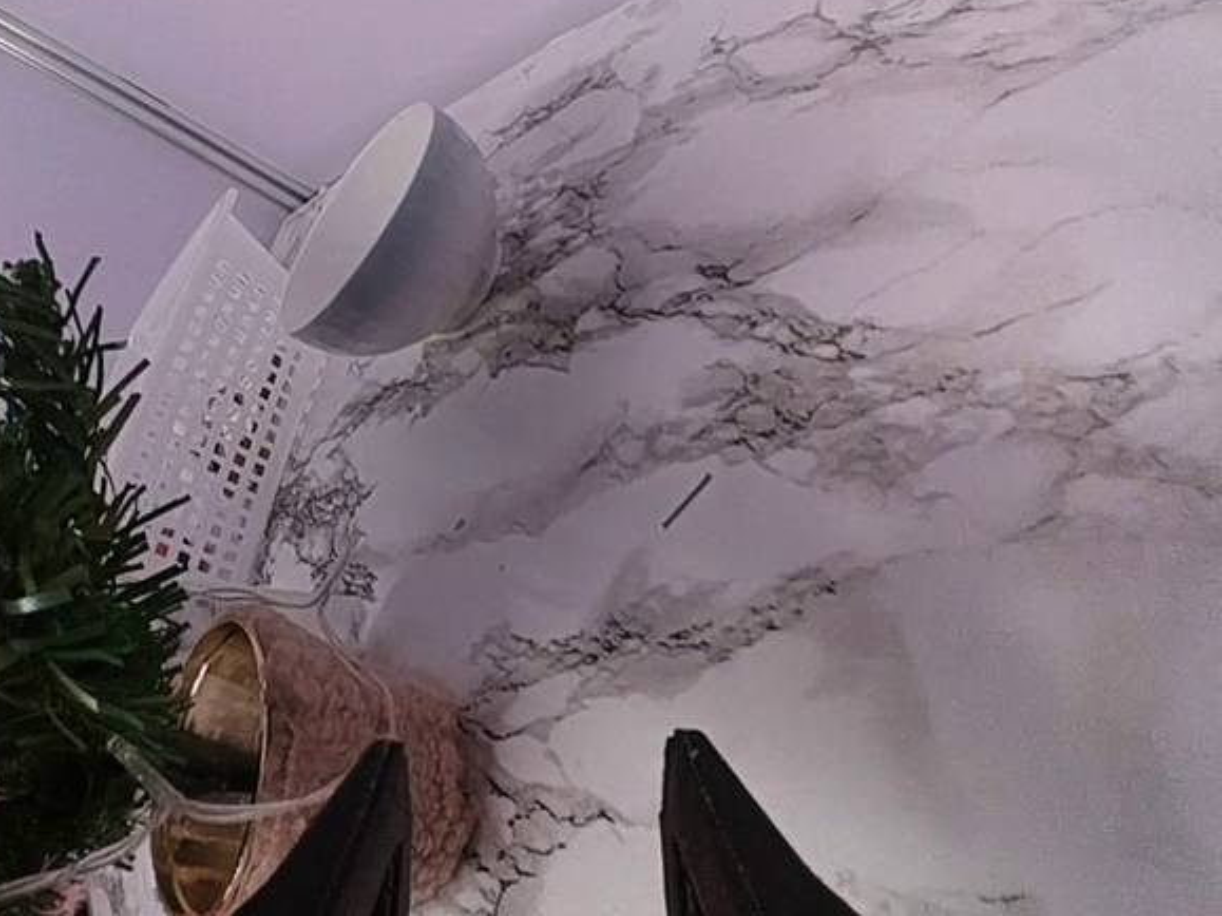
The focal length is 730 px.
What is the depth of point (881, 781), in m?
0.112
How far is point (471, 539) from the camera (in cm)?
24.6
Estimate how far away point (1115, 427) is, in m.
0.105
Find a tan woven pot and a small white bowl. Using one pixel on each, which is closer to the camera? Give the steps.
Tan woven pot: at (273, 693), depth ≈ 15.9 cm
Small white bowl: at (399, 256), depth ≈ 26.0 cm
Depths: 15.9 < 26.0
Closer: tan woven pot
